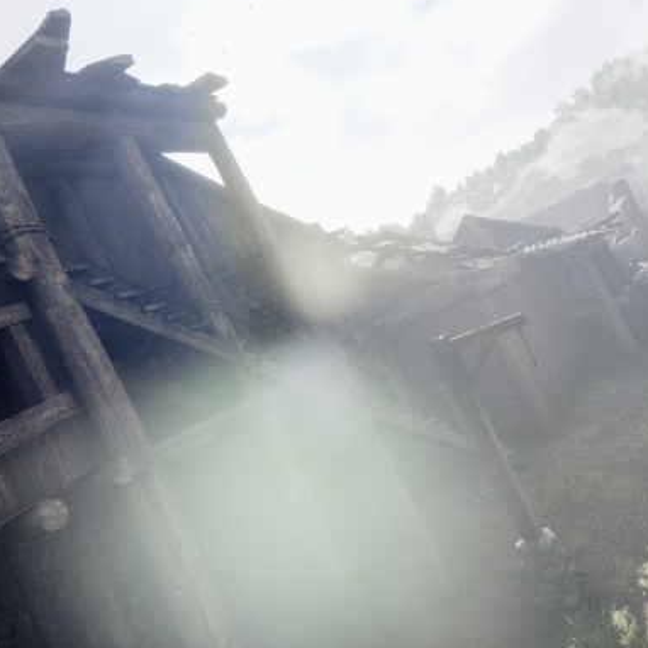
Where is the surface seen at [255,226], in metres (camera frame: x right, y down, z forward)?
(-1.33, -1.88, 10.45)

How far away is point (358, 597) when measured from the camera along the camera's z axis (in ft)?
27.7

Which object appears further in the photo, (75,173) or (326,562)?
(75,173)

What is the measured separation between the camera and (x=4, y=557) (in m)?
9.22

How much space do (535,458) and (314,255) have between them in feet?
27.1

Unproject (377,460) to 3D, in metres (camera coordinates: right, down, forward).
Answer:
(1.01, 2.59, 10.31)

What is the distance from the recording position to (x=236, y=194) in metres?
10.5

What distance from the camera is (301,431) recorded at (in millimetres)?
11948

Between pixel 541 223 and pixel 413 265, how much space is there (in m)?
47.2

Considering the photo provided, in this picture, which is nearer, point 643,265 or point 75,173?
point 75,173

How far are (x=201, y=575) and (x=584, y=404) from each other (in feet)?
49.1

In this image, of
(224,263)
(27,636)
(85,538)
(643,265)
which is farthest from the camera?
(643,265)

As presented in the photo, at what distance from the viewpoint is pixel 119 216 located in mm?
10789

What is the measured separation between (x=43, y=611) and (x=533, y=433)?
1355 centimetres

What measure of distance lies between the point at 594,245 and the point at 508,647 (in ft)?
54.5

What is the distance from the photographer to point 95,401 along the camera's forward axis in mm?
6655

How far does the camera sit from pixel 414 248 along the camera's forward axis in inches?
742

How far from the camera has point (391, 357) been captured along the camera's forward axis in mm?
15821

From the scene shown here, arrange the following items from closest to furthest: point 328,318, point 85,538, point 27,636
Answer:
1. point 85,538
2. point 27,636
3. point 328,318

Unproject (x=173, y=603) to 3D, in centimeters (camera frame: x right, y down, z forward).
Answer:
(-181, 336, 651)

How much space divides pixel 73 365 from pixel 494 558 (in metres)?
9.11

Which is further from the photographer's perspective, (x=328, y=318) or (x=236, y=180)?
(x=328, y=318)

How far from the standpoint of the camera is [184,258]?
28.2ft
